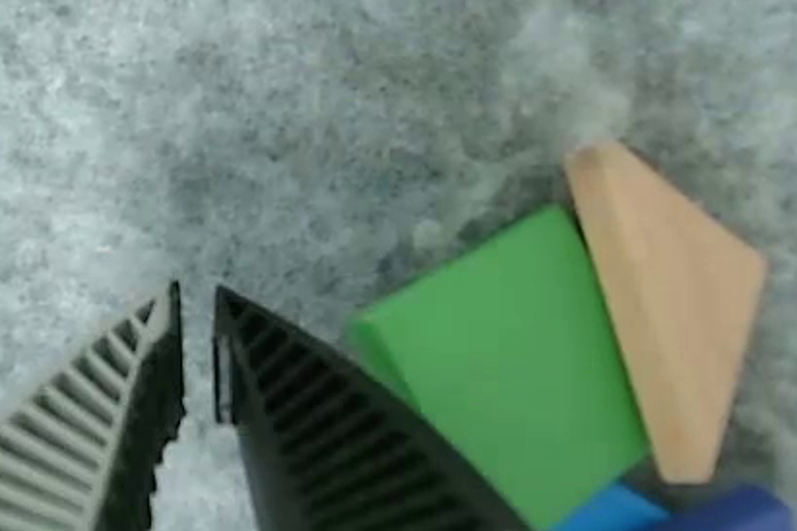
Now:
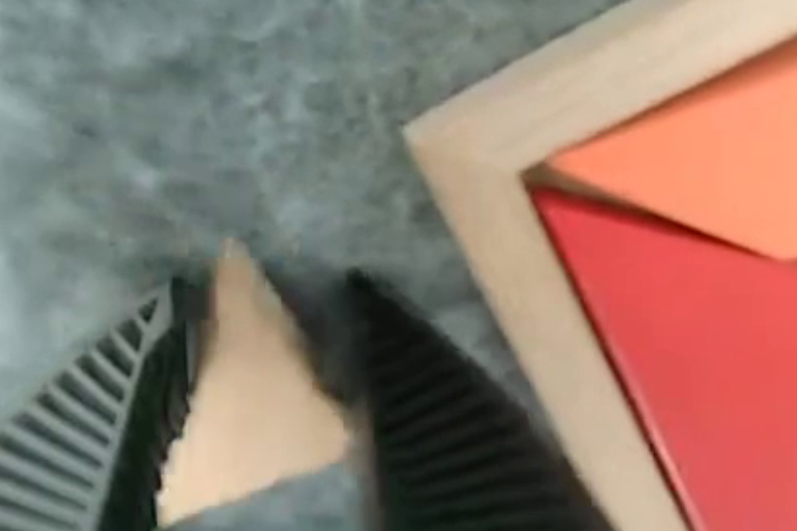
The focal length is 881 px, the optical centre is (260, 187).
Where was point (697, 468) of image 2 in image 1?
out of view
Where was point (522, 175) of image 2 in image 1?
out of view
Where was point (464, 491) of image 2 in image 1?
on the gripper
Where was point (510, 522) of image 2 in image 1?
on the gripper
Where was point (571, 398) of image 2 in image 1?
out of view
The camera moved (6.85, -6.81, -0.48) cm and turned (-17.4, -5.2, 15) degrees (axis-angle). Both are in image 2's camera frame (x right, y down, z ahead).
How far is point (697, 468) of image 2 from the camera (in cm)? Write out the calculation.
Match in image 1: out of view, so can't triangulate
Depth by eye ≈ 11.5 cm
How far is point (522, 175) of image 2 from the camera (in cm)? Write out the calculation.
Match in image 1: out of view, so can't triangulate
Depth by eye ≈ 10.3 cm
